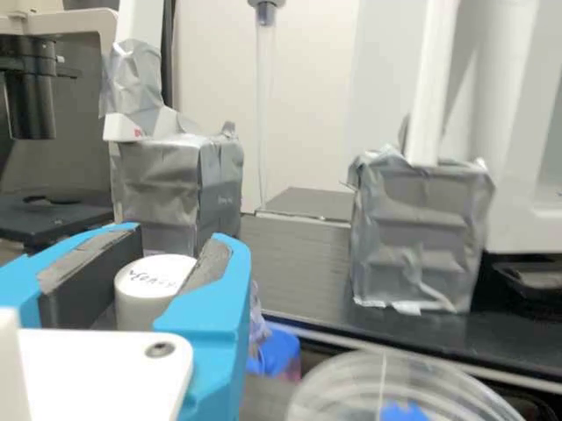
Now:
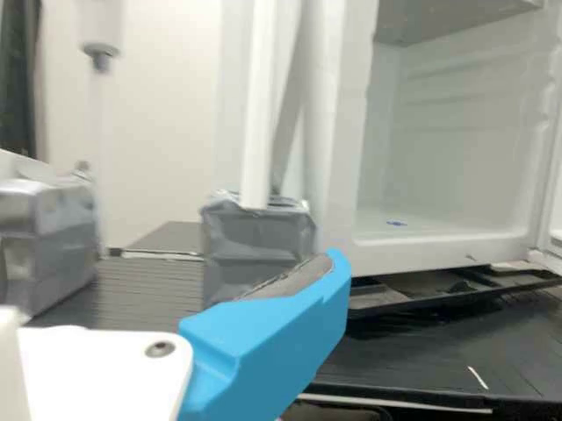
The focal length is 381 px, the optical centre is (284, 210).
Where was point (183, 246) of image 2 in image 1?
[311, 211]
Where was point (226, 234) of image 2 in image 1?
[387, 192]
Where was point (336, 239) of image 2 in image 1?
[510, 208]
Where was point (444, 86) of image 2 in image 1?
out of view
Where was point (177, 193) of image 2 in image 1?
[293, 161]
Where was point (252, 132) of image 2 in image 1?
[426, 79]
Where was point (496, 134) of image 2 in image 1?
out of view
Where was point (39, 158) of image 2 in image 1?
hidden
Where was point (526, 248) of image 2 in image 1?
out of view
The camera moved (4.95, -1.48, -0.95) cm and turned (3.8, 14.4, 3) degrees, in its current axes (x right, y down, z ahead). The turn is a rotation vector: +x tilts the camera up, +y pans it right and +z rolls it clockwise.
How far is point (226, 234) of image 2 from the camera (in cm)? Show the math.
Match in image 1: (387, 192)
Lens distortion: small
Corrected for the turn = (387, 192) rotated by (-3.8, -14.4, -3) degrees = (288, 215)
Disparity in x = 288 − 226 = 62 px
Pixels from centre = 288 − 284 = 4 px
Depth = (focal length × move right − pixels from centre × move ahead) / disparity = (381 × 4.95 − 4 × (-0.95)) / 62 = (1885.95 − (-3.8)) / 62 = 1889.75 / 62 = 30.5 cm
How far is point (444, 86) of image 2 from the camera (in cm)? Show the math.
Match in image 1: out of view, so can't triangulate
Depth ≈ 58.9 cm
